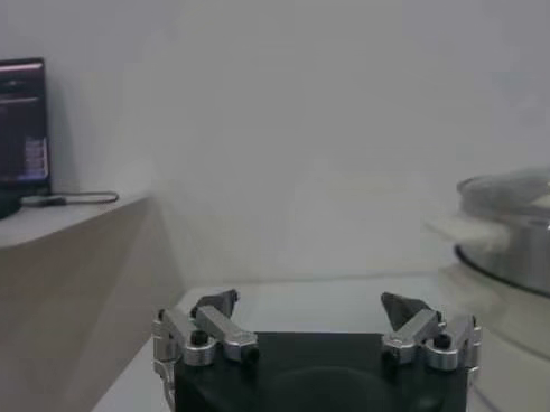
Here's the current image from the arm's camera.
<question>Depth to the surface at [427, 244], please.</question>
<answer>~28.2 in</answer>
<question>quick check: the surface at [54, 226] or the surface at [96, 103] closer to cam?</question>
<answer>the surface at [54, 226]</answer>
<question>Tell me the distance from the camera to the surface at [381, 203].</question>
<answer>~28.0 in</answer>
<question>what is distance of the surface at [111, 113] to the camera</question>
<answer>~28.7 in</answer>
